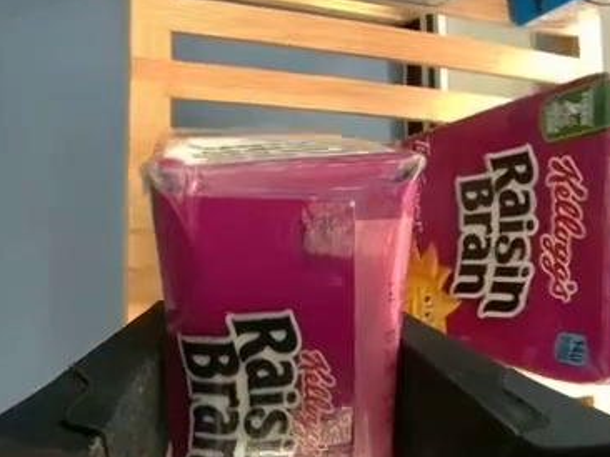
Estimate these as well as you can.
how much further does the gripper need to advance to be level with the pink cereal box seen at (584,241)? 0.8 in
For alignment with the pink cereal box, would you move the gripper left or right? Right
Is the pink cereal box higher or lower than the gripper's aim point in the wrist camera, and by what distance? 0.4 in up
